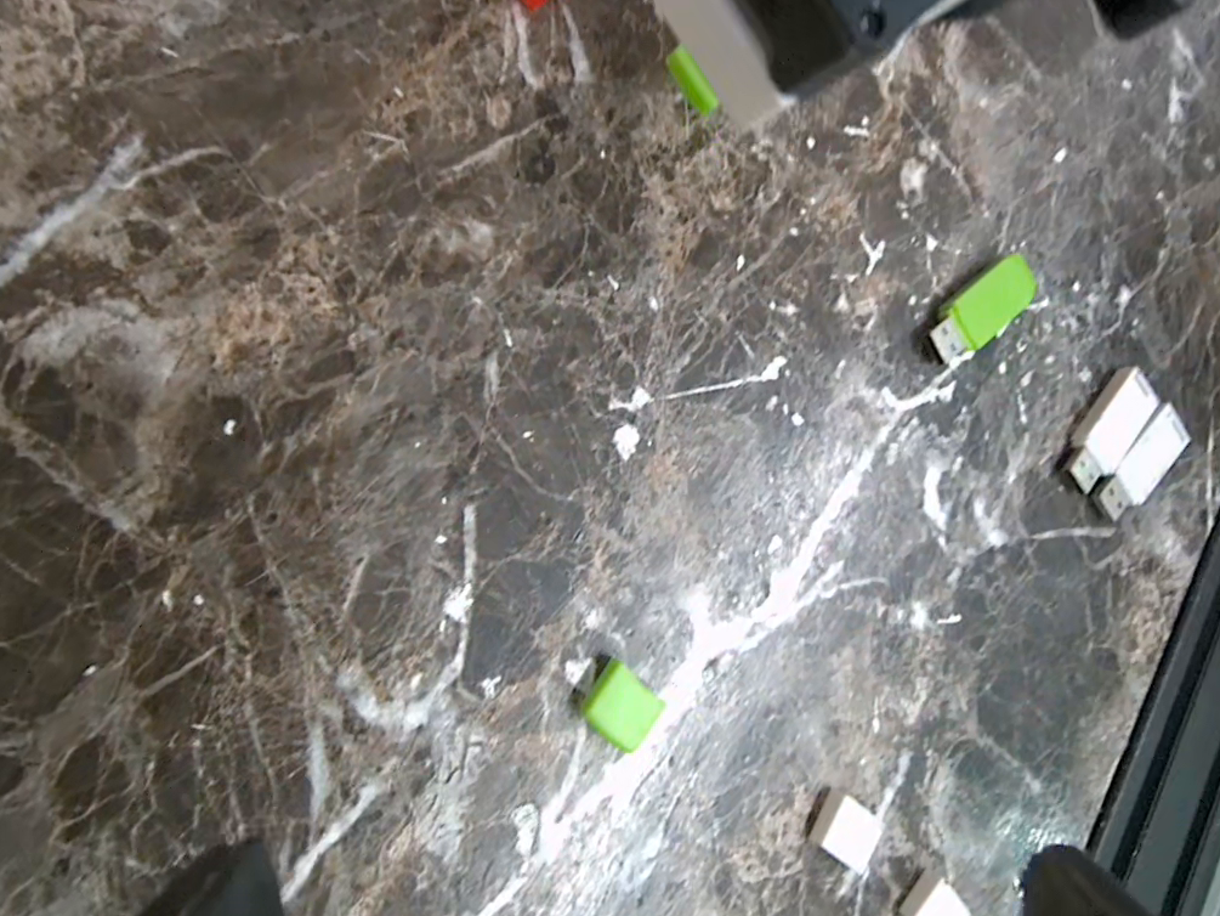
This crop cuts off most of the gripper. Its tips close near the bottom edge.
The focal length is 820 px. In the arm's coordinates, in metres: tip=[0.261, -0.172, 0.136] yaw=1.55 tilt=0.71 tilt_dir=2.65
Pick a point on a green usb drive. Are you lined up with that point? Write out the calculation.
Green usb drive: at (981, 311)
Going straight down, the gripper lands at: (464, 708)
Gap right in the image ≈ 0.177 m
Gap up in the image ≈ 0.117 m
Image right, in the arm's axes = (cos(yaw), sin(yaw)) = (cos(1.55), sin(1.55)) = (0.021, 1.000)
Image up, in the arm's axes = (-sin(yaw), cos(yaw)) = (-1.000, 0.021)
Move = gap right * image right + gap up * image up = 0.177 * (0.021, 1.000) + 0.117 * (-1.000, 0.021) = (-0.113, 0.179) m
New position = tip + move = (0.261, -0.172) + (-0.113, 0.179) = (0.148, 0.007) m
Distance to move = sqrt((-0.113)^2 + 0.179^2) = 0.212 m
Lined up (within 0.02 m)? 0.212 >= 0.02, so no
